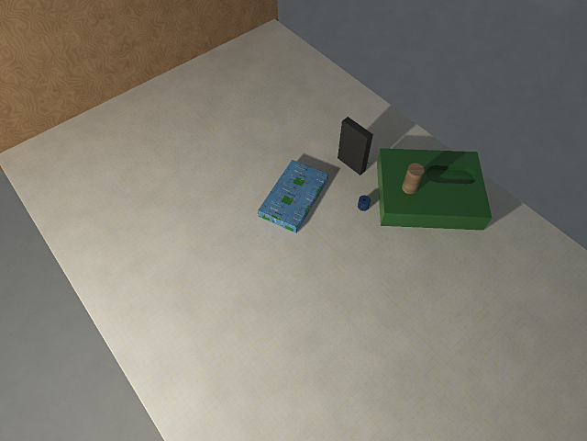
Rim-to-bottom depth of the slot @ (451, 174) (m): 0.013
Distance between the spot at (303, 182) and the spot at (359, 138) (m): 0.139
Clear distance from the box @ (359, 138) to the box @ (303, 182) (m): 0.057
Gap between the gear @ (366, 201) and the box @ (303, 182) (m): 0.078
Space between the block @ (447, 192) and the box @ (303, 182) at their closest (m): 0.103
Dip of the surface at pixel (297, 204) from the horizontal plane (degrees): 0
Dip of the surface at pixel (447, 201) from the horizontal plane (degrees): 0
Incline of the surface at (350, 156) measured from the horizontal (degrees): 90
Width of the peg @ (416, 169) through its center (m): 0.029
